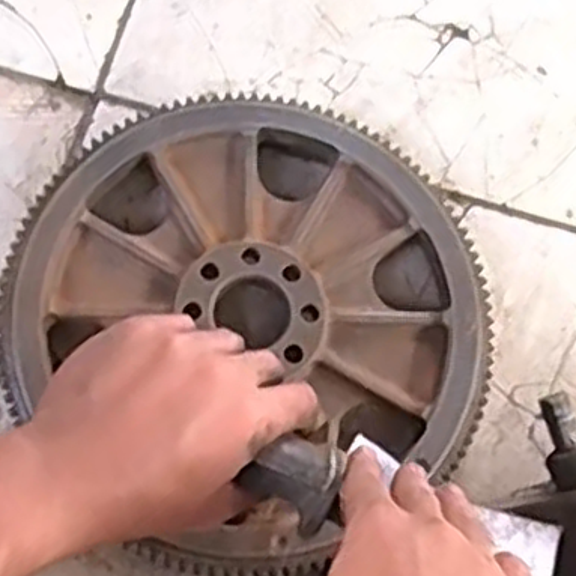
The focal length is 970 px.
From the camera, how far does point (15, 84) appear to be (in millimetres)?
718

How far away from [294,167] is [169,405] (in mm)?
362

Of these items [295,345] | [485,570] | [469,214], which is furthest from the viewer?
[469,214]

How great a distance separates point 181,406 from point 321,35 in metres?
0.447

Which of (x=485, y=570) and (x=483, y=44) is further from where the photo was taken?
(x=483, y=44)

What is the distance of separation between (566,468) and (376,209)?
0.682 feet

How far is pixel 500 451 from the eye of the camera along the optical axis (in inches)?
26.75

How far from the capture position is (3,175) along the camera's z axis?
0.697m

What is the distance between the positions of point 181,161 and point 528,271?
0.871 feet

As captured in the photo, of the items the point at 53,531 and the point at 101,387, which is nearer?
the point at 53,531

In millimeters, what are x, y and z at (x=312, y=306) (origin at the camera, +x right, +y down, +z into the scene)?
(16, 12, 645)

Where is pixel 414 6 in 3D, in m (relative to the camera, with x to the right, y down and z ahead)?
(0.100, -0.223, 0.770)

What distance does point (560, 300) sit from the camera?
28.13 inches

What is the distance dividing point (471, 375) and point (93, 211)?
0.900 ft

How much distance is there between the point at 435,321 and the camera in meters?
0.653

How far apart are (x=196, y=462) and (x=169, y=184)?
0.316m

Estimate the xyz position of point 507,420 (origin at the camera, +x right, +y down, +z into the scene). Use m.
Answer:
(0.151, 0.091, 0.684)

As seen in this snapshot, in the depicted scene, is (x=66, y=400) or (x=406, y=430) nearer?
(x=66, y=400)

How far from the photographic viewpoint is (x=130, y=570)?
620mm

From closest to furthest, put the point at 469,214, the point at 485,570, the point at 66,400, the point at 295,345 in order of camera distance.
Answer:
the point at 485,570, the point at 66,400, the point at 295,345, the point at 469,214

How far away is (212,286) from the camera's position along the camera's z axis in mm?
639

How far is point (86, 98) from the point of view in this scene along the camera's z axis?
0.720 metres

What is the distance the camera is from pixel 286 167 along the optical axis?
716 mm
